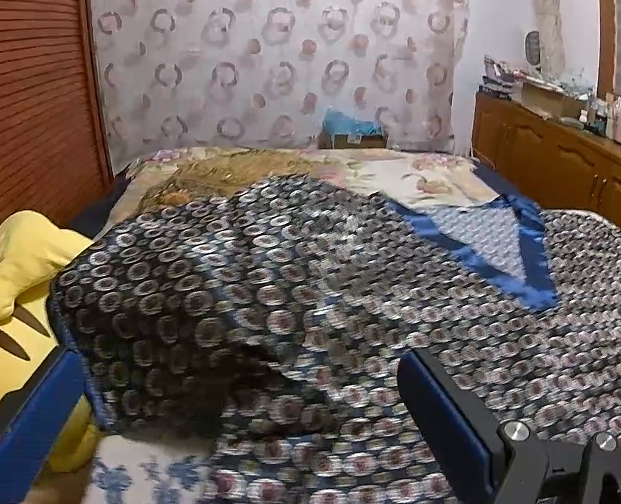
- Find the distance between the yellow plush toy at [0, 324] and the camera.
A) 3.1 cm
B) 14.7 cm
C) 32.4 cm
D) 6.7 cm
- C
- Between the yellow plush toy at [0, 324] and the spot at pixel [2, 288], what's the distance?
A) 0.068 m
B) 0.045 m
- B
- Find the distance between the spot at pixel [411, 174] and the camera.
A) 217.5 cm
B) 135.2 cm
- B
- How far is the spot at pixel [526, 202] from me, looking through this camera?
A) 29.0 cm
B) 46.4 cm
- B
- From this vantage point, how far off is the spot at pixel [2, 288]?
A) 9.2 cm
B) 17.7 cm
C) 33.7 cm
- C
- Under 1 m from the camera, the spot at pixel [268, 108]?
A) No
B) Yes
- A
